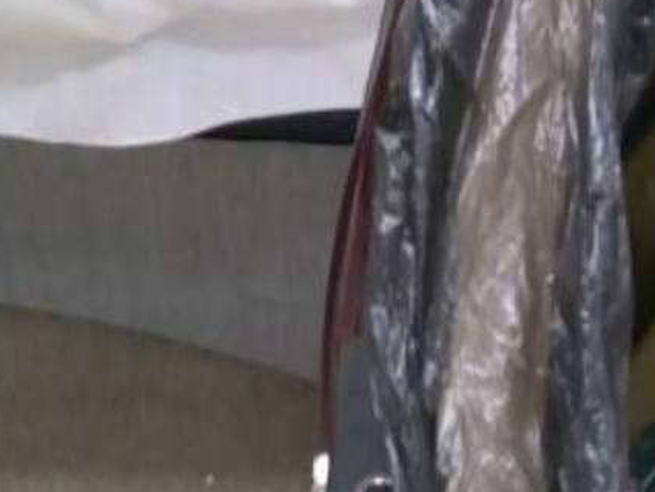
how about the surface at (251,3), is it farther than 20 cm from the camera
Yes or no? yes
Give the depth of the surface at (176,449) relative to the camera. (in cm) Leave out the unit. 52.9
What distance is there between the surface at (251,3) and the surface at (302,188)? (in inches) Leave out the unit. 6.6
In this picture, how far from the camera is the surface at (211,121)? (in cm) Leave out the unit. 35.2
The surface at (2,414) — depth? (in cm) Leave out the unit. 54.4
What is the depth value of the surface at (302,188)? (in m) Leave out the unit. 0.467
